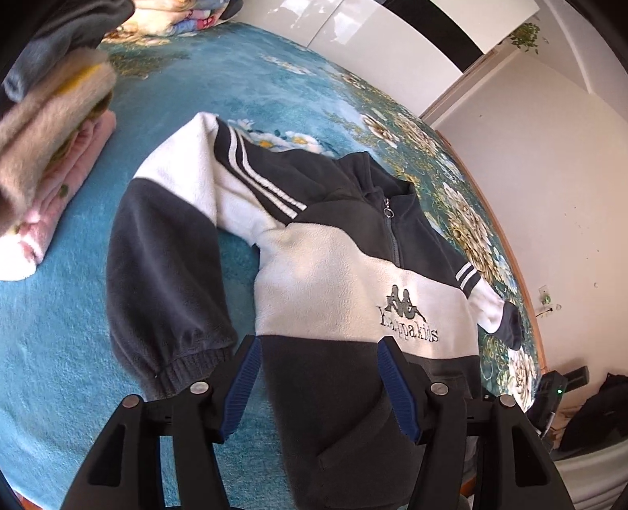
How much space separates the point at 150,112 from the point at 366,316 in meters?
0.432

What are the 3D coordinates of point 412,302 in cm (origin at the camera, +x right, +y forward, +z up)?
(13.0, 30.3, -6.1)

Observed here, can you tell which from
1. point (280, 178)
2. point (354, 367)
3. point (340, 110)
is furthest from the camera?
point (340, 110)

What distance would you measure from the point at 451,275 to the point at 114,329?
46.0 cm

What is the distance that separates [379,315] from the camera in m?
0.251

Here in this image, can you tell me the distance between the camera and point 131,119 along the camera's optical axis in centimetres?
25.6

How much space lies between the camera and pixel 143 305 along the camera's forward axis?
142mm

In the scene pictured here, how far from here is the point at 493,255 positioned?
74.2 centimetres

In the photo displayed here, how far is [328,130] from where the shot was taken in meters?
0.519

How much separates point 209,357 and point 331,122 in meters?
0.588

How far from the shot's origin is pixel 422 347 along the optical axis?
0.270 metres

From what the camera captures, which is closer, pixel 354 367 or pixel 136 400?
pixel 136 400

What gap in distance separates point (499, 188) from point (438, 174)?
1.701 m

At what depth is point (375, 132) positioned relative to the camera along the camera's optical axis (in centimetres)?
68.8

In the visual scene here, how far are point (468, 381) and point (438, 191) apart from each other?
60.3 cm

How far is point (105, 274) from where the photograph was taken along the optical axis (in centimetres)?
16.2

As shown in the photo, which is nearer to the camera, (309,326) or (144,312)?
(144,312)

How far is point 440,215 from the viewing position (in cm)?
59.0

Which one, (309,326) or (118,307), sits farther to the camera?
(309,326)

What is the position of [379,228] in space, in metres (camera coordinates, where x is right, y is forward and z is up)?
(0.092, 0.339, 0.039)

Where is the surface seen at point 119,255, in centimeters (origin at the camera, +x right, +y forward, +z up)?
(-14.7, 14.4, 0.3)

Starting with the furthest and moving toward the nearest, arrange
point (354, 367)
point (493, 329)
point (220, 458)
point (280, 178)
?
point (493, 329), point (280, 178), point (354, 367), point (220, 458)

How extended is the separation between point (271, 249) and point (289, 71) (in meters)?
0.764
